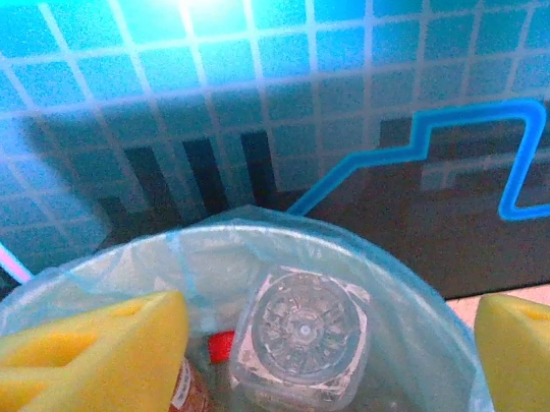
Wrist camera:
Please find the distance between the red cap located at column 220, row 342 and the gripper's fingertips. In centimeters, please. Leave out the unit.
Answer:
19.9
